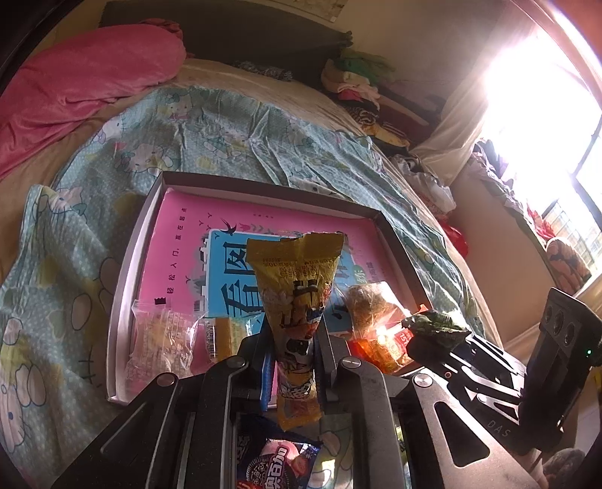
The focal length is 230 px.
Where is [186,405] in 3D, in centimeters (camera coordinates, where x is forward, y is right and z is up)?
(6.2, -3.8, -5.1)

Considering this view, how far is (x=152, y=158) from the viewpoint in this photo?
0.851 feet

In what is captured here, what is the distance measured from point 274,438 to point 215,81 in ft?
3.449

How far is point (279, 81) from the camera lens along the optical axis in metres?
1.203

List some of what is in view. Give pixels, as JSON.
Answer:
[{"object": "dark cookie pack", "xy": [278, 466]}]

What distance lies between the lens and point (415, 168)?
138.7cm

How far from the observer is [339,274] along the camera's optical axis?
255 mm

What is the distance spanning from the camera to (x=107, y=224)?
173 mm

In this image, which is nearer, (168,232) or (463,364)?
(463,364)

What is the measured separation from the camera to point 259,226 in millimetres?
256

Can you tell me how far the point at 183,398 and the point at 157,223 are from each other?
188 millimetres

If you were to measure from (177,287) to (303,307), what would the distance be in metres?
0.136

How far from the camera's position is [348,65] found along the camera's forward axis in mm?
1193

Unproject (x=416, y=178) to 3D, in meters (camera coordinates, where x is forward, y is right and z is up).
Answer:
(1.266, 0.755, 0.501)

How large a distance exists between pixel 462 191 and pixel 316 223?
1.723 m

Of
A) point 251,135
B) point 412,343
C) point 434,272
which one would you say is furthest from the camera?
point 251,135

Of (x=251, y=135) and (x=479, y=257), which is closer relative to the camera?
(x=251, y=135)

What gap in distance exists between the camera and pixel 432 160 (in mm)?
1410
